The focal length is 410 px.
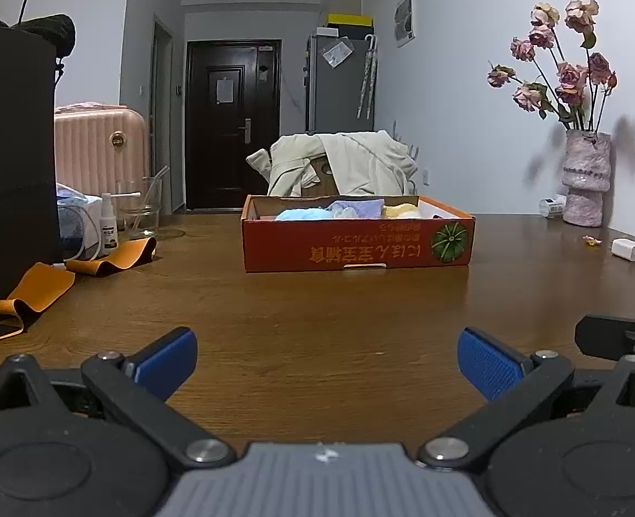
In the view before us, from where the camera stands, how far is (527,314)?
1.350ft

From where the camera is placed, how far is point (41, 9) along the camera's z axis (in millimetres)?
2219

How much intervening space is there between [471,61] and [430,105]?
516mm

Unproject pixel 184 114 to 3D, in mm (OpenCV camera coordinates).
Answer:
(-1645, -1742, 4630)

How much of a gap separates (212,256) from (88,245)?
220 millimetres

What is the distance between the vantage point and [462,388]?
288mm

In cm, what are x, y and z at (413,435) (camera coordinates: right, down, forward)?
(6.0, 11.3, 24.0)

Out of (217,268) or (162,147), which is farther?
(162,147)

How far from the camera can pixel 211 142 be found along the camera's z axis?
481.4 centimetres

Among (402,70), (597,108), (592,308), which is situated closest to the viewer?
(592,308)

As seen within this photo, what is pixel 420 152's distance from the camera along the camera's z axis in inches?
90.64

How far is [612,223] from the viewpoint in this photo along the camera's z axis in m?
0.87

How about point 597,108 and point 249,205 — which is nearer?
point 249,205

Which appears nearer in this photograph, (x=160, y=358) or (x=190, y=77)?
(x=160, y=358)

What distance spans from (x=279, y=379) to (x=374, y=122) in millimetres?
3279

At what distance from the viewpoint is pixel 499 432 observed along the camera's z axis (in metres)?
0.07

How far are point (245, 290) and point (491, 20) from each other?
1.53 m

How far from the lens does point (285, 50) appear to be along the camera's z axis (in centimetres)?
457.9

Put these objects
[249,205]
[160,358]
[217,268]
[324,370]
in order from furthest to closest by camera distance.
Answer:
1. [249,205]
2. [217,268]
3. [324,370]
4. [160,358]

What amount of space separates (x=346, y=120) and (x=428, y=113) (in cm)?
125.2

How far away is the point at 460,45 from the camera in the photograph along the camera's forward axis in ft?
5.41

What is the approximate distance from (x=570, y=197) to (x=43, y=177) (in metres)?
1.11

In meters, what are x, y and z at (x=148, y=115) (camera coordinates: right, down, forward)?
(-1.565, -1.286, 3.376)
